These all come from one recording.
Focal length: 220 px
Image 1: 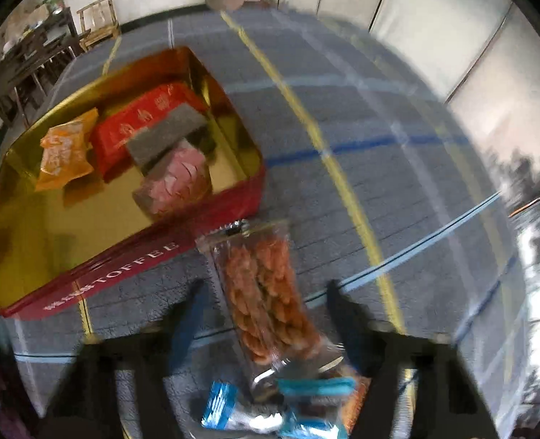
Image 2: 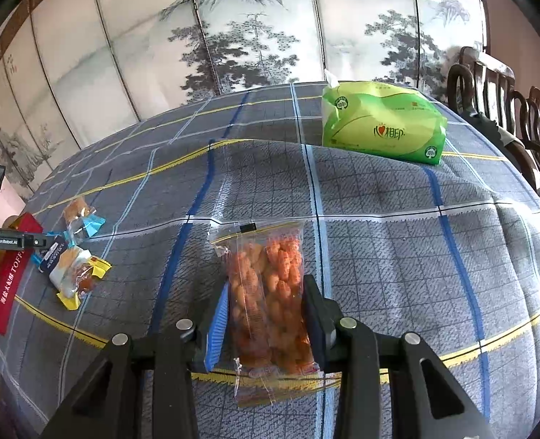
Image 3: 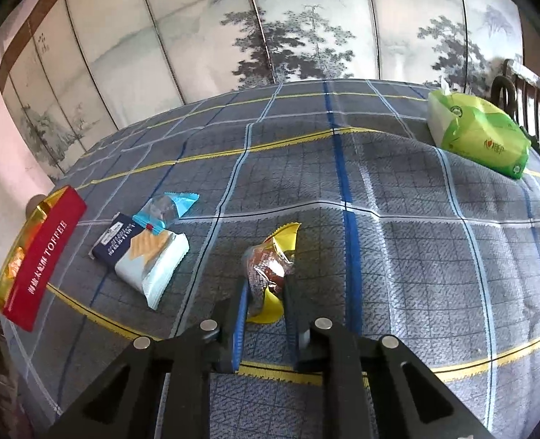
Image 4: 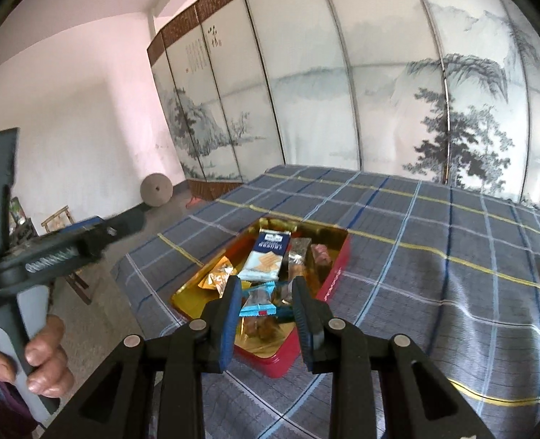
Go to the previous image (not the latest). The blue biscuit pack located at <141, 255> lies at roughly 15.1cm from the camera.
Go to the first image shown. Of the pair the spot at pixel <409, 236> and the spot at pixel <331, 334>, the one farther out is the spot at pixel <409, 236>.
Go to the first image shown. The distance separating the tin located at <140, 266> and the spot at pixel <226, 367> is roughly 7.4cm.
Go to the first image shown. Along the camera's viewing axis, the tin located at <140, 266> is 10.7cm out.
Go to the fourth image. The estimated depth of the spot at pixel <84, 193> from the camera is 218.3cm.
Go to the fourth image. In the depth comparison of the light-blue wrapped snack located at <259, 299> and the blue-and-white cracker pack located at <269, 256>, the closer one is the light-blue wrapped snack.
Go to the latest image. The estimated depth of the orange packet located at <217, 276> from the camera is 31.4cm.
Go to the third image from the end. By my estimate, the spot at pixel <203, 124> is 35.9cm from the camera.
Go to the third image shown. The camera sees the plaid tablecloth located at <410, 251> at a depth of 12.3cm.
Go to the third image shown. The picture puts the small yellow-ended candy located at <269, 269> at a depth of 10.9cm.
